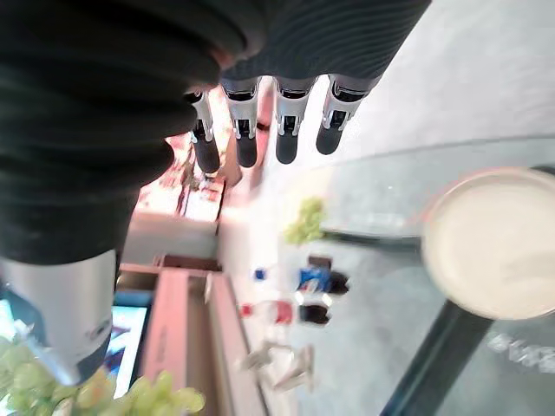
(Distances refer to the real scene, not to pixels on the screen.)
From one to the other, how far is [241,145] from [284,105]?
4.1cm

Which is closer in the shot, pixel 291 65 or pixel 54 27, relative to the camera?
pixel 54 27

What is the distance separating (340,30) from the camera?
0.067m

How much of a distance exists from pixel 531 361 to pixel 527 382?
0.086 ft

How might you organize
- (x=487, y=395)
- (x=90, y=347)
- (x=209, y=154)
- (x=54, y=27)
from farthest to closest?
(x=487, y=395)
(x=209, y=154)
(x=90, y=347)
(x=54, y=27)

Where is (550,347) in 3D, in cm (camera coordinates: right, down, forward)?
(33.6, 14.9, 31.6)

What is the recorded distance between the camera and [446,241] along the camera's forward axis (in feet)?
1.384

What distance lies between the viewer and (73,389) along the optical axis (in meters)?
0.205

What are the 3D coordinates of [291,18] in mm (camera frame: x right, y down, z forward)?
(6, -46, 63)

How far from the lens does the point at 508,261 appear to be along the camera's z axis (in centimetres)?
35.6

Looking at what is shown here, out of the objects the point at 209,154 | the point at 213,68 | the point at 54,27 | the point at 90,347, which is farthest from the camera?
the point at 209,154

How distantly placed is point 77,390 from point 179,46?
25.8 cm

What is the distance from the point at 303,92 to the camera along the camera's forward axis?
4.93 inches

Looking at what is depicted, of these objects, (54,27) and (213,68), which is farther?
(213,68)

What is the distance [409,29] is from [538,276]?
396mm

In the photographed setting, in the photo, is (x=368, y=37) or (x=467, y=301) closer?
(x=368, y=37)

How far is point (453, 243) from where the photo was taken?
41.4cm

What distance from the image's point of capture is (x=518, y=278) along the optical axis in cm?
34.1

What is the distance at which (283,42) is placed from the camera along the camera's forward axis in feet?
0.231

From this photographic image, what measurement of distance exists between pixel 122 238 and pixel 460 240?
47.6 cm

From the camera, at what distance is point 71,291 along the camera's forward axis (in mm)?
57

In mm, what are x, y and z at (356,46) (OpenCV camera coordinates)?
(25, -47, 73)

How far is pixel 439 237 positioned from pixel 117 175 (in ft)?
1.586
